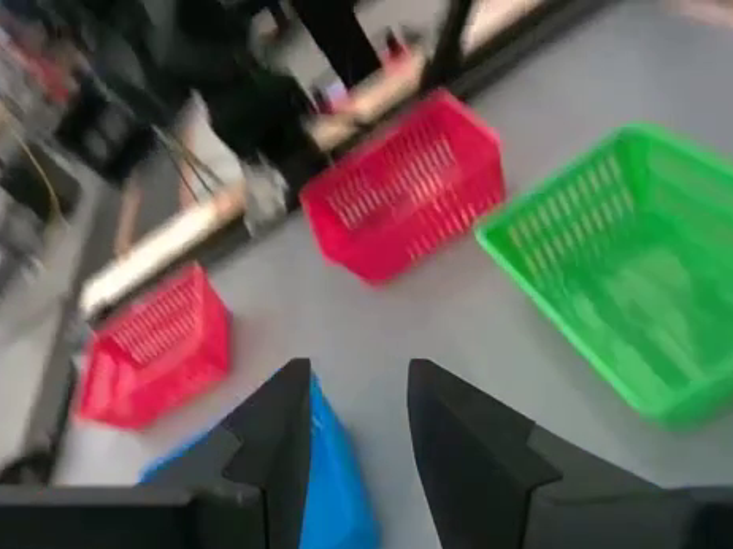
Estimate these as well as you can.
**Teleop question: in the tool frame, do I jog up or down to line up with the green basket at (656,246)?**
Shift down.

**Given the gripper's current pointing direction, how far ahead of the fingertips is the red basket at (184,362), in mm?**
Roughly 298mm ahead of the tips.

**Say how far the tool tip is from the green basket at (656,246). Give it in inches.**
Close to 11.0in.

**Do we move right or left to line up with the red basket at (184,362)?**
From what I can see, left.

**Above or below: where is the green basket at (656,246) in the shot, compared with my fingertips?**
In the shot, the green basket at (656,246) is above the fingertips.

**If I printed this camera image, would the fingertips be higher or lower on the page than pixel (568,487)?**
The fingertips are higher in the camera image.

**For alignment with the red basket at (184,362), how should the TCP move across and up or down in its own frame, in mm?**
It's 122mm to the left and 154mm down in the gripper's frame.

